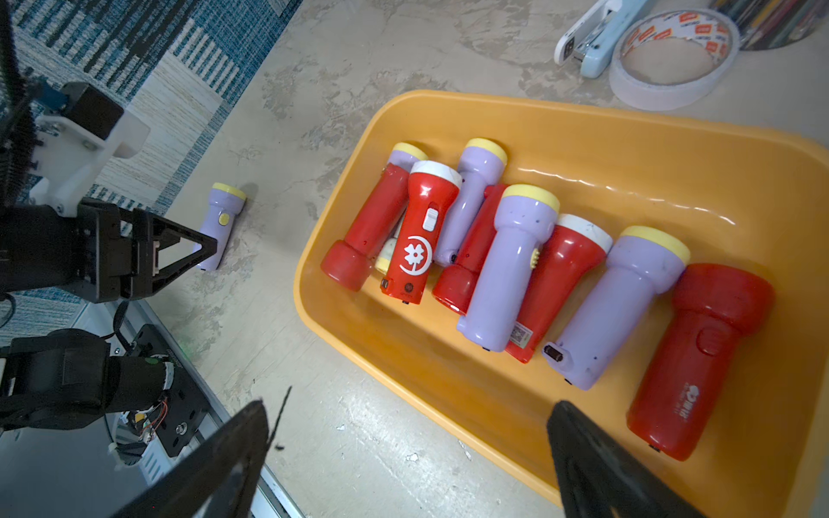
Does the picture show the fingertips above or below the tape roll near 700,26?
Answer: below
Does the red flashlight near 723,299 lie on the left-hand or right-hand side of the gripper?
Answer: right
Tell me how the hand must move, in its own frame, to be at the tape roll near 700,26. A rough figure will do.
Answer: 27 cm to the right / 15 cm up / 27 cm forward
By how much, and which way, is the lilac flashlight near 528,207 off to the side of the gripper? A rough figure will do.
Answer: 9 cm to the right
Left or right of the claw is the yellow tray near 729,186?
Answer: right
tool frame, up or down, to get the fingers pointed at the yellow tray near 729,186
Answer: up
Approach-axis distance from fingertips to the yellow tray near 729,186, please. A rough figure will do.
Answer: 15 cm
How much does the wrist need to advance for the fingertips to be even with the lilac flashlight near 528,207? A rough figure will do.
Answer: 16 cm
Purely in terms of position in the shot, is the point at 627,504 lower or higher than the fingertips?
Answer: lower
